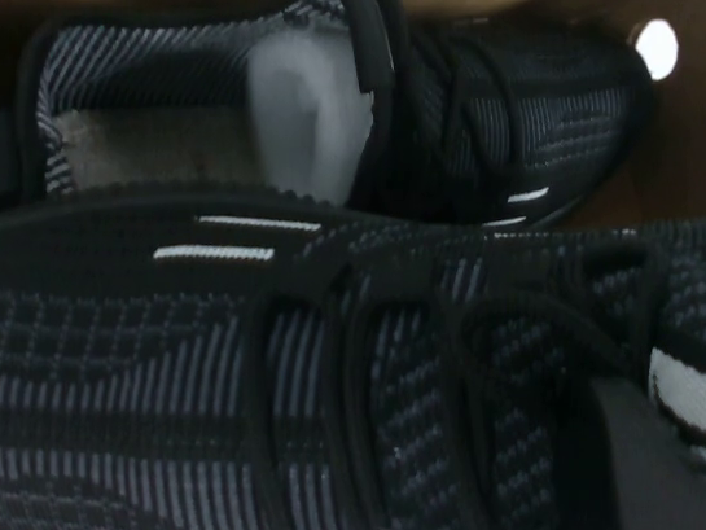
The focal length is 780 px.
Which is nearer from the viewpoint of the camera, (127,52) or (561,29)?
(127,52)

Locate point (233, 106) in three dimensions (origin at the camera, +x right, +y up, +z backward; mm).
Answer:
(-39, 52, -256)

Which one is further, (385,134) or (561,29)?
(561,29)

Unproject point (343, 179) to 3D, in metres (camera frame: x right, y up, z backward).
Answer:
(-0.003, 0.026, -0.233)

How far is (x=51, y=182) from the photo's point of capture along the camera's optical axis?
20.4cm

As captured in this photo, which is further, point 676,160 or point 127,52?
point 676,160

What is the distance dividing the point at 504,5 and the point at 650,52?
0.237 feet

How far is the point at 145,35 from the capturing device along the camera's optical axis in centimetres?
22.4

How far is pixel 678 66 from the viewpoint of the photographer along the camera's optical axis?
12.78 inches

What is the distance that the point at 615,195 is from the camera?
1.158ft

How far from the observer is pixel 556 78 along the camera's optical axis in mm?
295

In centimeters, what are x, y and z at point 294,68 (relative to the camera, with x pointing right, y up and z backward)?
(-1.8, 6.0, -23.8)

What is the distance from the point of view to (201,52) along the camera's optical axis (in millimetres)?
237

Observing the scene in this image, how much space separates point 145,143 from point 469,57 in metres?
0.11

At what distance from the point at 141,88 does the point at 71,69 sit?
0.94 inches

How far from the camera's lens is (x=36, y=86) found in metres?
0.20

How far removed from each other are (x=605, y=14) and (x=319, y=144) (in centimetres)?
17.5

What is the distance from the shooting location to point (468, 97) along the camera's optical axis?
0.26 meters

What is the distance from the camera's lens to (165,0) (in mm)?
237

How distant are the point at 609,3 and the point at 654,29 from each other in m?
0.02

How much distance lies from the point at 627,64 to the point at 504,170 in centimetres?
9.4
